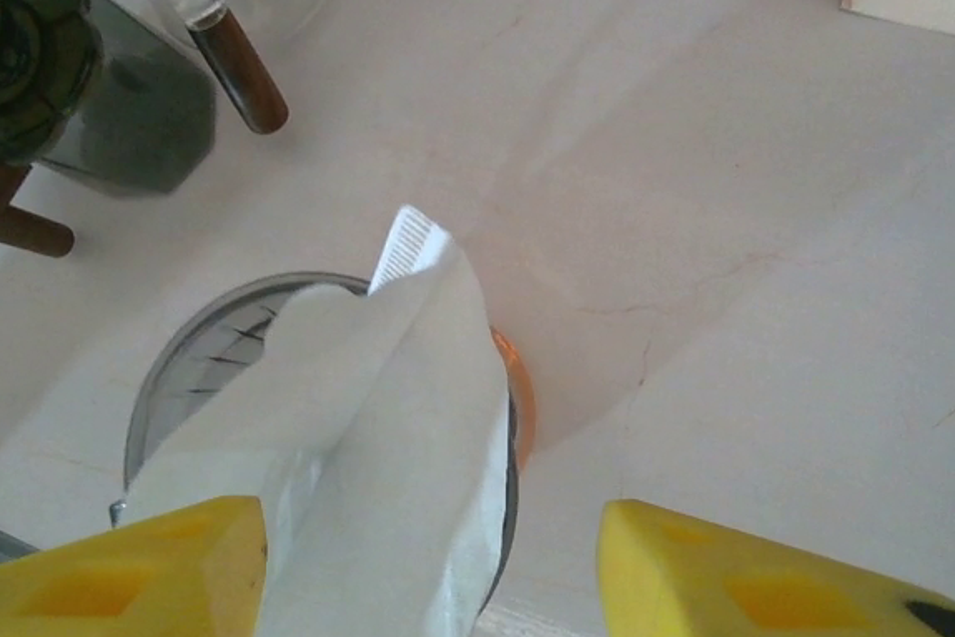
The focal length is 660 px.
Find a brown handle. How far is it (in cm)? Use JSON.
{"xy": [223, 45], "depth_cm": 27.7}
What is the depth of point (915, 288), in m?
0.28
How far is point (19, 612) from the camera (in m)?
0.06
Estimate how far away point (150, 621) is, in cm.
6.0
